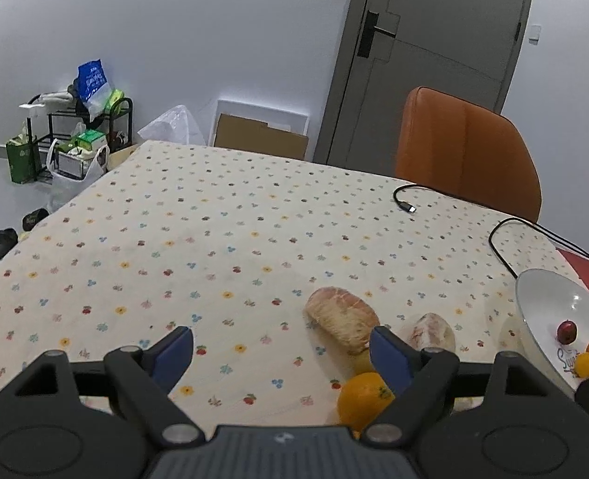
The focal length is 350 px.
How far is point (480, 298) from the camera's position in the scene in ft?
1.019

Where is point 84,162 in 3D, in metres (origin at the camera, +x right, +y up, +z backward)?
(-0.929, 0.350, -1.319)

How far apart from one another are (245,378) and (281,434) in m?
0.149

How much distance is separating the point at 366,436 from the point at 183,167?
41.1 centimetres

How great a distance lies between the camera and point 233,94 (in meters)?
1.547

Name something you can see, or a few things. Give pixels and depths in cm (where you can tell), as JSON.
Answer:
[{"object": "black cable", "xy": [491, 237]}, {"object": "whole orange", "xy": [364, 398], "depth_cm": 16.7}]

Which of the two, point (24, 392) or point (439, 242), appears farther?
point (439, 242)

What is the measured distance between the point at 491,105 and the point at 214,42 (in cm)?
138.7

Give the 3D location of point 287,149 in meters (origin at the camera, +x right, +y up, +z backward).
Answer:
(-0.032, 0.426, -1.614)

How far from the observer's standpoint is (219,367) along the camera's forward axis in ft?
0.652

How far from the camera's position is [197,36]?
1.396m

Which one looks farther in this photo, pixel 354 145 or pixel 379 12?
pixel 354 145

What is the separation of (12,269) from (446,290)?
39.0 centimetres

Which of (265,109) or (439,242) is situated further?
(265,109)

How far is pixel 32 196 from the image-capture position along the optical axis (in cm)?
150.4

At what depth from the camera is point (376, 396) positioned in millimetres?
167

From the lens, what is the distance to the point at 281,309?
0.252 metres

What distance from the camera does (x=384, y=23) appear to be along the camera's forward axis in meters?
1.320
